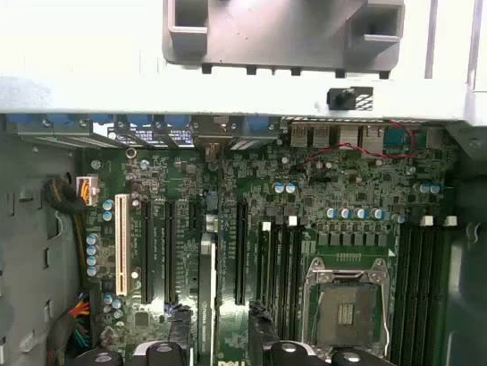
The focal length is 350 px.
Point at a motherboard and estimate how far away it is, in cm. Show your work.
Location: (286, 227)
Endpoints: (89, 287), (408, 257)
Apparent span = √((408 - 89)² + (287 - 257)²) = 320 px
Actual span ≈ 27.9 cm
Distance = focal length · actual span / apparent span = 350 · 27.9 / 320 = 30.5 cm
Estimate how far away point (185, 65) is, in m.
0.310
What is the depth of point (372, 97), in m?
0.150
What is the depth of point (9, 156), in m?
0.199
